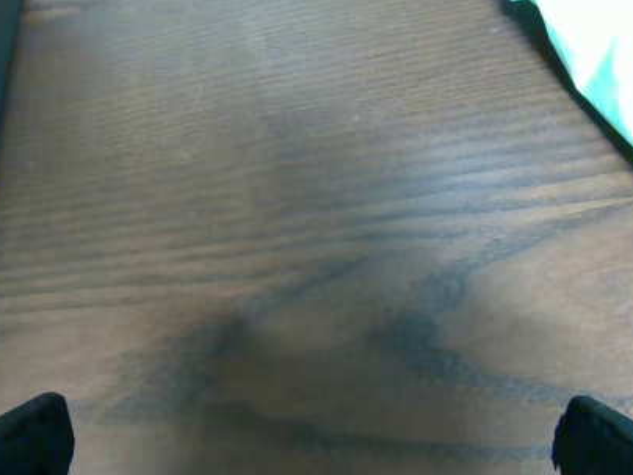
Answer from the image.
Question: what depth is point (536, 29) at
Answer: 9.1 inches.

Question: How far does the camera sit from point (7, 18)?
Answer: 10.5 inches.

Question: how far away is point (49, 77) from the camera in this shot
Answer: 10.4 inches.

